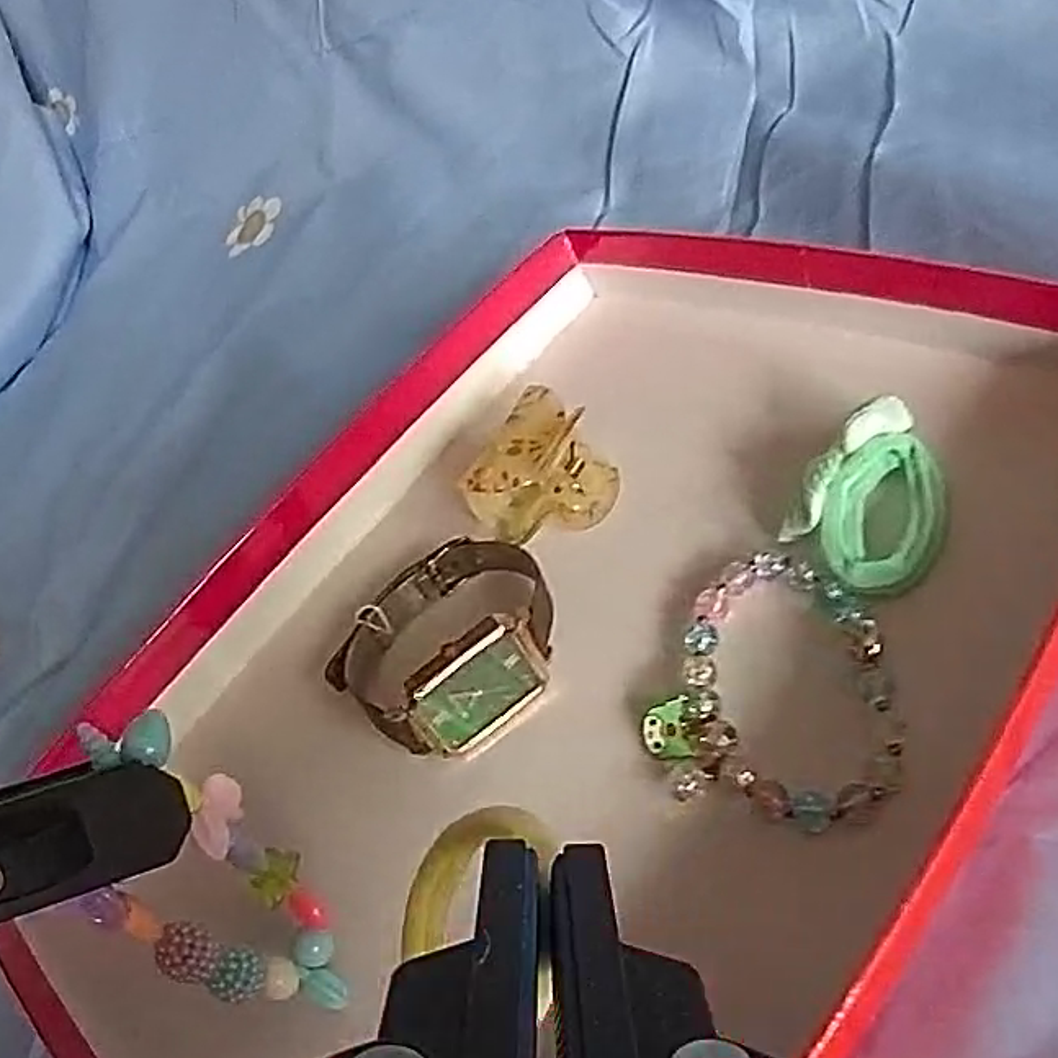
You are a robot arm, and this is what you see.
Query: Where would the green scrunchie land, bottom or top, once the image is given a quarter-turn counterclockwise?
Result: top
Query: Turned a quarter turn clockwise, would the watch sit above the green scrunchie in the picture?
Result: yes
